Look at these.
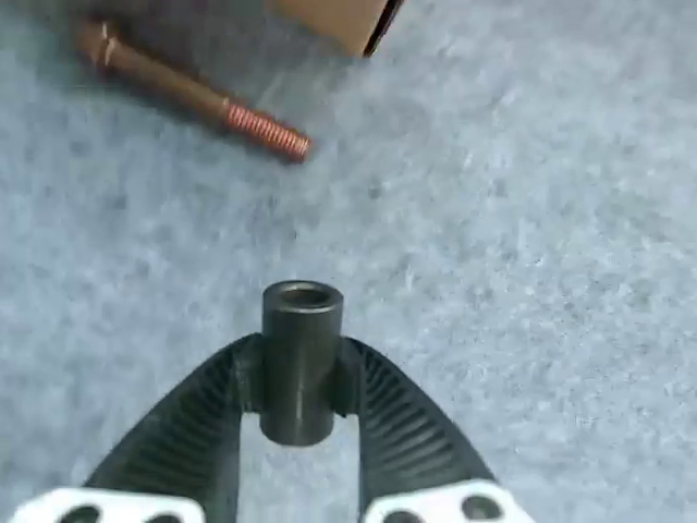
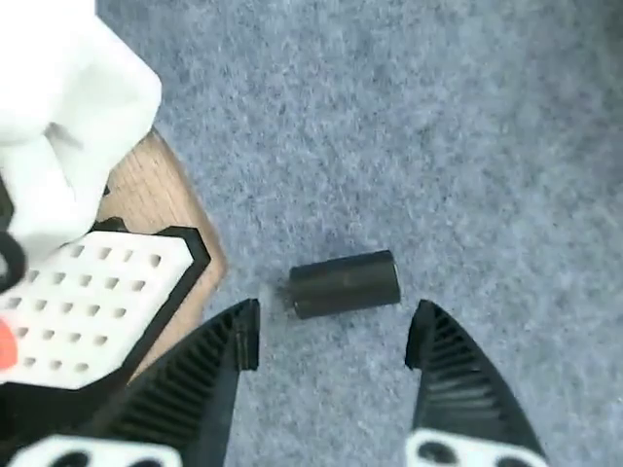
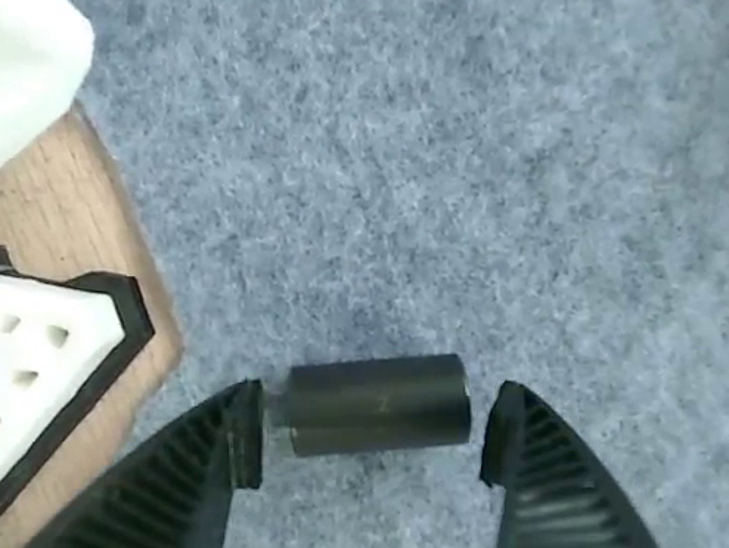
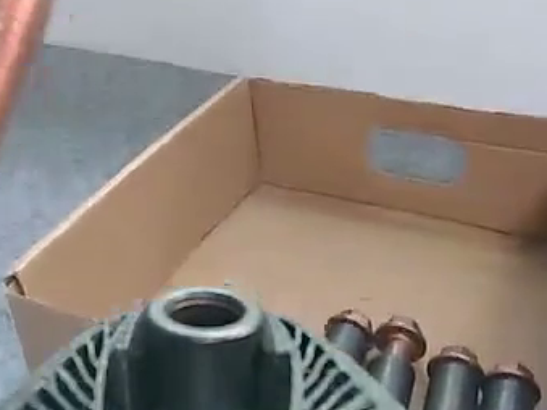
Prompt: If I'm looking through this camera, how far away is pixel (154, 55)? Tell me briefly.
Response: Somewhere near 56.2 cm.

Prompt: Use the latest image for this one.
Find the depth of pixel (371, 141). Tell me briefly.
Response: 36.1 cm.

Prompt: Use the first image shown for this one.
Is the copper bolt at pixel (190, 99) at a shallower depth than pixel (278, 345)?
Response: No

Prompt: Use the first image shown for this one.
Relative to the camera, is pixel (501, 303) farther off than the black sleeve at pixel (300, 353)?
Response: Yes

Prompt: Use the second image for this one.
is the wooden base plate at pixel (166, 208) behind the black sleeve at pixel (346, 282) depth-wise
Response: Yes

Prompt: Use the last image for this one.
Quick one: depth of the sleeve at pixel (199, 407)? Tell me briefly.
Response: Looks like 11.1 cm.

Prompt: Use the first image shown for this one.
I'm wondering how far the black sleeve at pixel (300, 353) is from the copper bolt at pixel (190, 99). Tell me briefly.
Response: Around 8.6 cm.

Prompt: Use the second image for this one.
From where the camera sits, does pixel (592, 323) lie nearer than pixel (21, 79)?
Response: No

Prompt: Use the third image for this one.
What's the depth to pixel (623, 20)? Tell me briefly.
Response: Around 13.8 cm.

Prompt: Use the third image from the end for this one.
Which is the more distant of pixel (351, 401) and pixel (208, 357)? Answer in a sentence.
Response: That's pixel (351, 401).

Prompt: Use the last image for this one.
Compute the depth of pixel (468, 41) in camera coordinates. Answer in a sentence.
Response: It's 44.3 cm away.

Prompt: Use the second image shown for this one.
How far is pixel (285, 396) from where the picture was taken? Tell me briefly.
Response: About 15.2 cm from the camera.

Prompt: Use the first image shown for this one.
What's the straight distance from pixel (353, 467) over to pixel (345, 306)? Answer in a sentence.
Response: I get 5.3 cm.

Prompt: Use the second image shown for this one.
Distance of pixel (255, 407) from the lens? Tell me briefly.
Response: Depth: 15.2 cm.

